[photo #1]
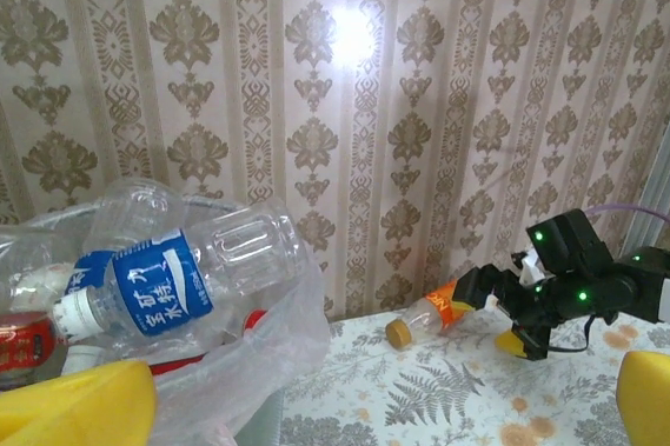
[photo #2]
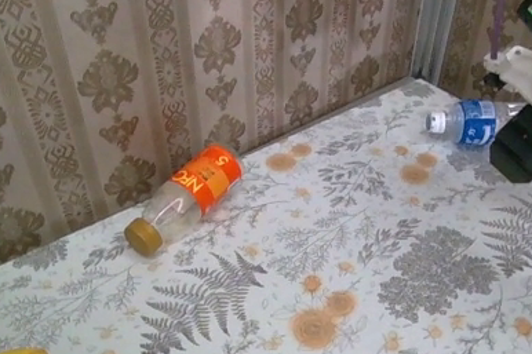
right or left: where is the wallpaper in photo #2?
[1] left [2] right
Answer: 1
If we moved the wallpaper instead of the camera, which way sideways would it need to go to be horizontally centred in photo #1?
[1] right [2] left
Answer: 2
